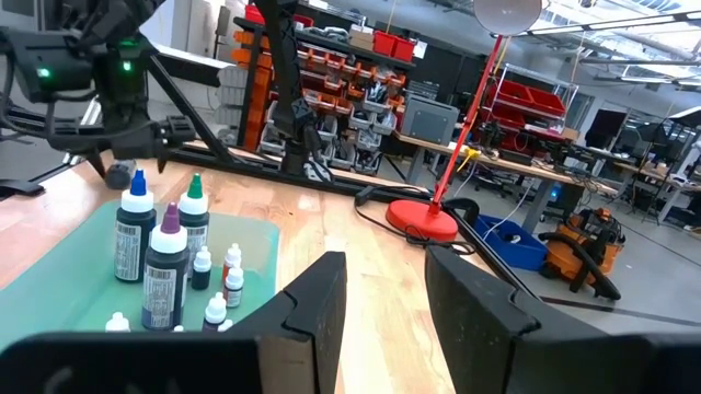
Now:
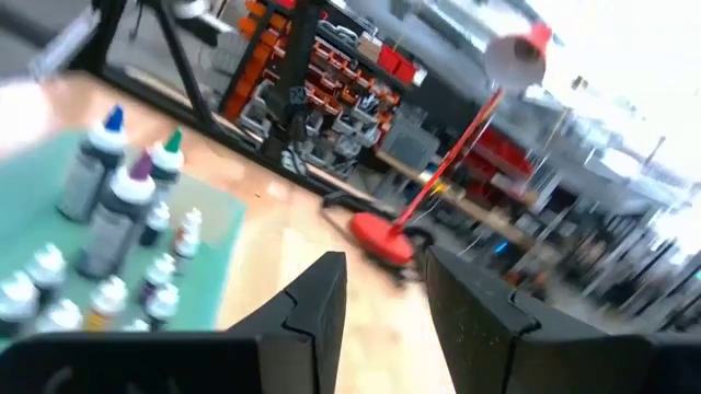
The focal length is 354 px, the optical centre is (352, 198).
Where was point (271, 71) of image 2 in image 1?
[275, 92]
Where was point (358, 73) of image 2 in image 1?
[358, 67]
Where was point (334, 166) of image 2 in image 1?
[361, 163]
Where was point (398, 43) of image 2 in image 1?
[389, 24]
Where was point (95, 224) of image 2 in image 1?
[147, 282]
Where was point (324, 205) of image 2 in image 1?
[357, 204]
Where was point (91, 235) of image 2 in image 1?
[146, 293]
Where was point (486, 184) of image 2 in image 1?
[519, 136]
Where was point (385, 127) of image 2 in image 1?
[399, 110]
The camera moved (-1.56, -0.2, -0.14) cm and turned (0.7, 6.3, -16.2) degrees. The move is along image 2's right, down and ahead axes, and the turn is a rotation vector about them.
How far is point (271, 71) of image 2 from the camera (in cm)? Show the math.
In image 1: (275, 92)
Lens distortion: small
Without the rotation = (275, 92) rotated by (-0.7, -6.3, 16.2) degrees = (267, 71)
Disparity in x = 267 - 271 = -4 px, too small to triangulate
Depth: about 235.4 cm
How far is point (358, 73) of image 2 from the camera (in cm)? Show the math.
In image 1: (358, 67)
Lens distortion: small
Without the rotation = (358, 67) rotated by (-0.7, -6.3, 16.2) degrees = (355, 73)
Disparity in x = 355 - 358 = -3 px, too small to triangulate
Depth: about 214.6 cm
